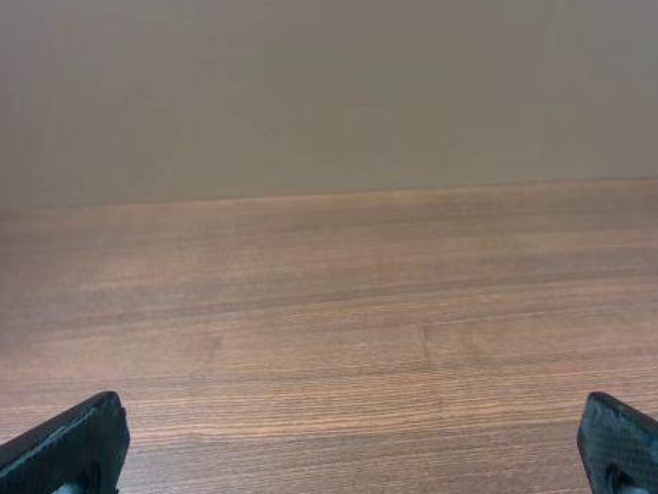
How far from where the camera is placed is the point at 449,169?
60.2cm

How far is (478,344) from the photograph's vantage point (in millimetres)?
353

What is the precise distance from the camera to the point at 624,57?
526 mm

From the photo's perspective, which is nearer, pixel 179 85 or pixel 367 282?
pixel 367 282

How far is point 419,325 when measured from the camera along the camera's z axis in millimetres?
377

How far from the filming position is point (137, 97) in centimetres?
55.4

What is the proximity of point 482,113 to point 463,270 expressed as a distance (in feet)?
0.752

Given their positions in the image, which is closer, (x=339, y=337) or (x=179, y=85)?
(x=339, y=337)

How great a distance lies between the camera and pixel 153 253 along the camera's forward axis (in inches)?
19.88

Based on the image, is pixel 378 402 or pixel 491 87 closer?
pixel 378 402

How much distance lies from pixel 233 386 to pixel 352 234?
0.763 ft

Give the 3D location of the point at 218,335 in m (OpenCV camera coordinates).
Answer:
(-0.088, 0.072, 0.383)

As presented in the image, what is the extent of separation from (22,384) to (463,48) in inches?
20.69

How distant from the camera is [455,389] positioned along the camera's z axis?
1.038 ft

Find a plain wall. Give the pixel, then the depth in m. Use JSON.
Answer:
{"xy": [357, 88], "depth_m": 0.547}

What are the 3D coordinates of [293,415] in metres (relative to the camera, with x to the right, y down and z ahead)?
(-0.023, 0.110, 0.307)

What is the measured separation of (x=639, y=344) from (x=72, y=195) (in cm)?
64.6

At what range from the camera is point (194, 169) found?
60.2 centimetres
